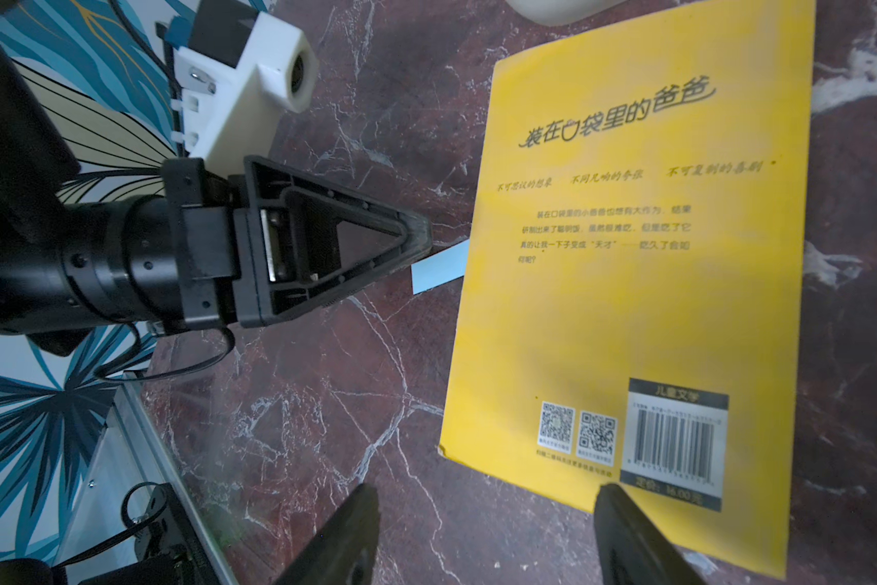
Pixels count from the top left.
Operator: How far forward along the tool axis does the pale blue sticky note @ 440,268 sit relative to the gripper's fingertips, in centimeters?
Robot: ~14.7cm
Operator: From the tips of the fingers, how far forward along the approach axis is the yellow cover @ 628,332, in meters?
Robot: ~0.063m
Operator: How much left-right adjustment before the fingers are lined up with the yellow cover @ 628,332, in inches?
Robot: 2.3in to the right
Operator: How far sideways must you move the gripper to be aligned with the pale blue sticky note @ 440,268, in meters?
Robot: 0.031m to the left
